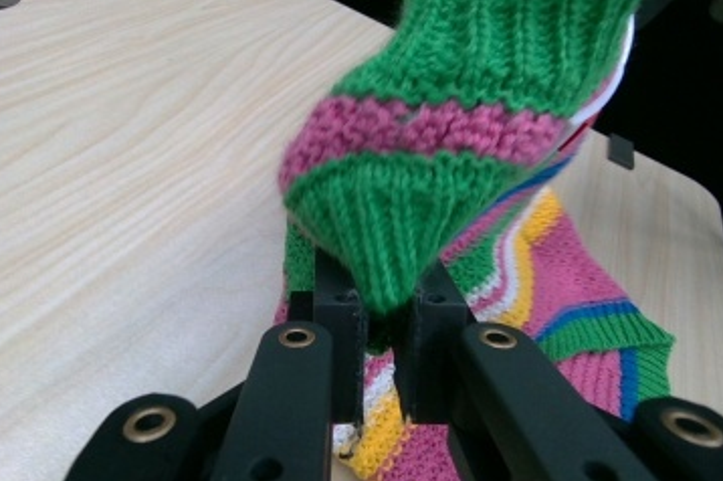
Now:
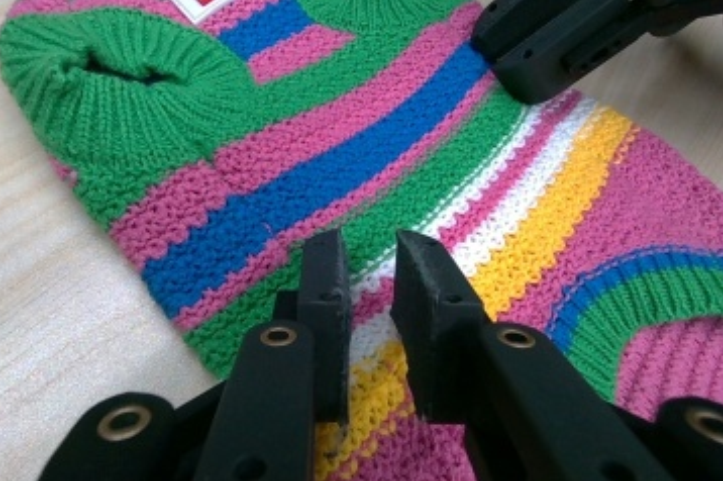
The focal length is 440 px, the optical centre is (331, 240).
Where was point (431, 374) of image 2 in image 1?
on the gripper
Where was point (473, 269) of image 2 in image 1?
hidden
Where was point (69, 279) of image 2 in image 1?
[17, 362]
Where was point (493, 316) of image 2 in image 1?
hidden
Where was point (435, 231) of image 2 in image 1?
hidden
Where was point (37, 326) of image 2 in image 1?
out of view
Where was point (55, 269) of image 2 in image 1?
[6, 357]
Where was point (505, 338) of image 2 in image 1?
on the gripper
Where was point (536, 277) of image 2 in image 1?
hidden
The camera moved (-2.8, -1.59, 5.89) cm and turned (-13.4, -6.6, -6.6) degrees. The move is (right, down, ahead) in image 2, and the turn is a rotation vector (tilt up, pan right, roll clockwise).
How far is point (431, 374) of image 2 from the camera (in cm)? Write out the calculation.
In image 1: it moves with the camera, so can't triangulate
Depth: about 7.4 cm
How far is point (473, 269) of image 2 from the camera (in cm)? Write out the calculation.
In image 1: hidden, so can't triangulate
Depth: about 12.3 cm
